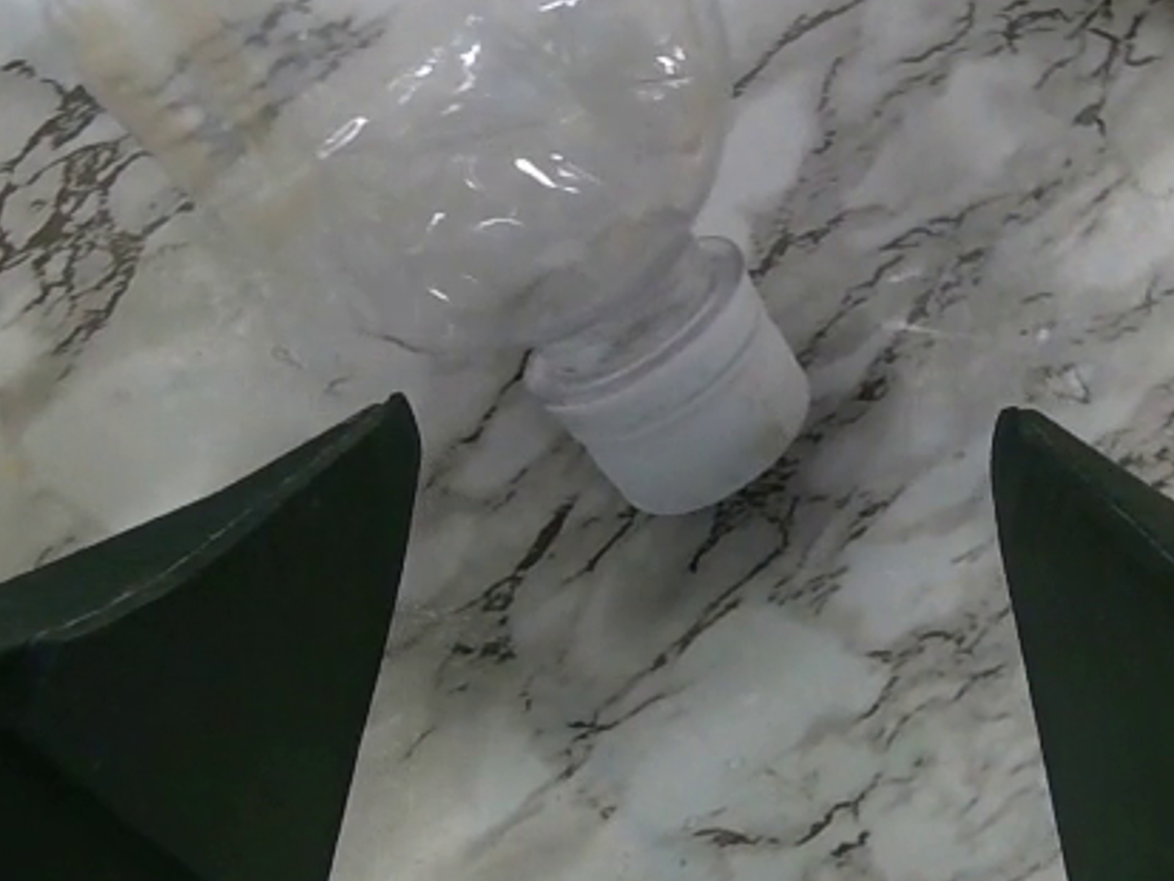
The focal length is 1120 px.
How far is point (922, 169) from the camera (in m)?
0.170
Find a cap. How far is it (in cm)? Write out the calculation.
Location: (703, 407)
Endpoints: (589, 453), (775, 328)
Size in the image = sqrt((775 - 589)^2 + (453 - 328)^2) = 224 px
True size ≈ 2.9 cm
Distance = focal length * true size / size in the image = 1120 * 2.9 / 224 = 14.5 cm
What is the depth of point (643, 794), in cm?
17.5
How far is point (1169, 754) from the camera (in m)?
0.090
